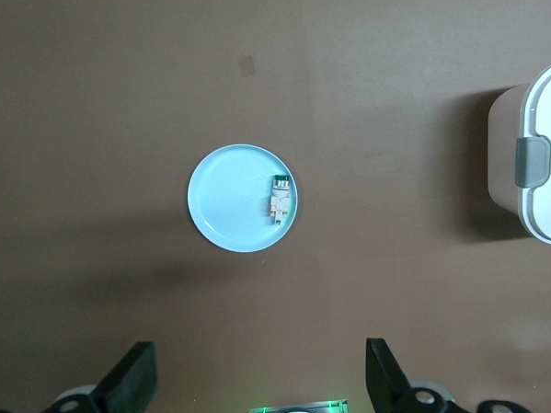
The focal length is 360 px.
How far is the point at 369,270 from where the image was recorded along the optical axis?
63.8cm

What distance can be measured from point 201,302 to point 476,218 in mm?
516

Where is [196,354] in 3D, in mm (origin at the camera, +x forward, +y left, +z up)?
(685, 153, -286)

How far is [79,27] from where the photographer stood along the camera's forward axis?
0.570 metres

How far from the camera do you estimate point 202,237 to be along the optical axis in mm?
635

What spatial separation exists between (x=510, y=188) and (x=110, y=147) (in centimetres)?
62.3

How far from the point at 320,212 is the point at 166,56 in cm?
35.8

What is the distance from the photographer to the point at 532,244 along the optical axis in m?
0.617

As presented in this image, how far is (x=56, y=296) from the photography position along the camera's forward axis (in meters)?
0.668

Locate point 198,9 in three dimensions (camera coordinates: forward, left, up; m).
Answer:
(0.558, 0.120, 0.305)

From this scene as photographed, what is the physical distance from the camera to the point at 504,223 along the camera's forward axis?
2.004ft

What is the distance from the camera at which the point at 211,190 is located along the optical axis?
614mm

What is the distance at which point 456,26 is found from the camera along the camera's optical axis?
1.802 ft

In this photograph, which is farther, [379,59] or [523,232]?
[523,232]

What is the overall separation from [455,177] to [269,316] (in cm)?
41.4

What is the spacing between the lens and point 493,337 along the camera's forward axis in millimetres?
656

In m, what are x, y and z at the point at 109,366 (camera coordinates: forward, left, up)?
(0.697, 0.327, -0.314)

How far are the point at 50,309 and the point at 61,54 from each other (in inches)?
17.90

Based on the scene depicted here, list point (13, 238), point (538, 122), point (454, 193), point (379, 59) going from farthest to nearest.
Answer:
point (13, 238)
point (454, 193)
point (379, 59)
point (538, 122)

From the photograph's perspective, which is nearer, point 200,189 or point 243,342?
point 200,189

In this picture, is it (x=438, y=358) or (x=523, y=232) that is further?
(x=438, y=358)

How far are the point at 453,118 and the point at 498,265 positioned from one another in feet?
0.914

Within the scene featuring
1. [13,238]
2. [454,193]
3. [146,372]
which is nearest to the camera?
[146,372]
